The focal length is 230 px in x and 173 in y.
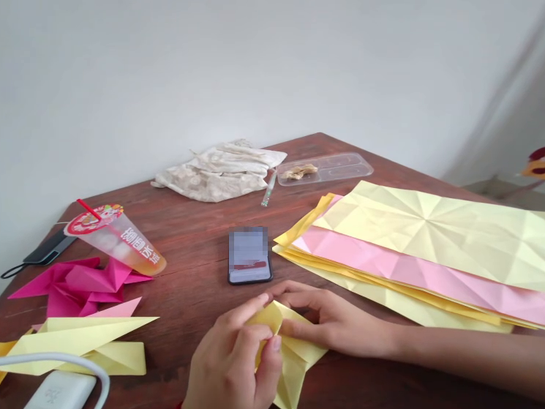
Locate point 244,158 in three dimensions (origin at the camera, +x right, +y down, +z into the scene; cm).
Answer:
(-8.6, -17.4, 68.1)

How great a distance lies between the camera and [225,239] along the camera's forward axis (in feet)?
1.465

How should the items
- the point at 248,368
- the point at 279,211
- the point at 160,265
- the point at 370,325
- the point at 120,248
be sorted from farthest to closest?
the point at 279,211
the point at 160,265
the point at 120,248
the point at 370,325
the point at 248,368

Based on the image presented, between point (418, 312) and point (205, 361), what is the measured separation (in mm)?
257

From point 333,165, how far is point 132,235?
53.5cm

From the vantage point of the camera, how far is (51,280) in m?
0.372

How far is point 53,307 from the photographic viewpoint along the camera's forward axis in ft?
1.040

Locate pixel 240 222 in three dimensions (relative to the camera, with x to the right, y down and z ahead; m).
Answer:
(-0.072, 0.052, 0.492)

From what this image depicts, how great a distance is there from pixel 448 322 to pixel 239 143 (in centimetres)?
76.6

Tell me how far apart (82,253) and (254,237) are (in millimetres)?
445

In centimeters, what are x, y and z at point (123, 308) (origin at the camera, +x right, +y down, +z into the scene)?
(-23.1, 21.5, 30.1)

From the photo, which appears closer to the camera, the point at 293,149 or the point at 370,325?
the point at 370,325

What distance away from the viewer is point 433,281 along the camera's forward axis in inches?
12.37

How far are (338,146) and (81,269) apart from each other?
30.81 inches

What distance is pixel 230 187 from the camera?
0.576 metres

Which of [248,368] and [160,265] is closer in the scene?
[248,368]

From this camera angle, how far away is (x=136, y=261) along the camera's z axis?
0.375 meters

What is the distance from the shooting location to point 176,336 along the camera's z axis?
0.917ft

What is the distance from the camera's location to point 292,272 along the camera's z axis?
1.181 feet

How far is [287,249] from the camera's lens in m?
0.387

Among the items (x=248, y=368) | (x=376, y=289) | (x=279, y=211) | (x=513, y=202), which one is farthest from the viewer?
(x=513, y=202)

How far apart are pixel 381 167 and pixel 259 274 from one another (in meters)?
0.464

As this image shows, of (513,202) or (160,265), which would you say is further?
(513,202)
